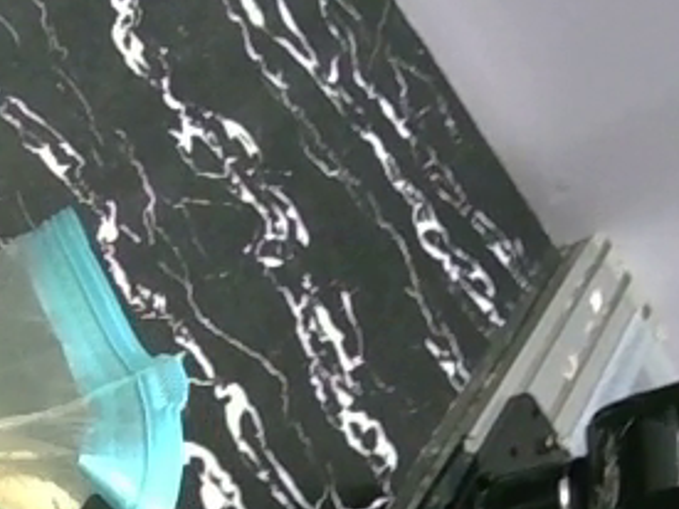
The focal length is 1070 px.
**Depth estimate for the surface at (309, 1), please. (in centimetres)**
66.6 centimetres

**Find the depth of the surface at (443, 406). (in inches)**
24.2 inches

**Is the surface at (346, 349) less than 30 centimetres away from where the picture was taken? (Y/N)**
N

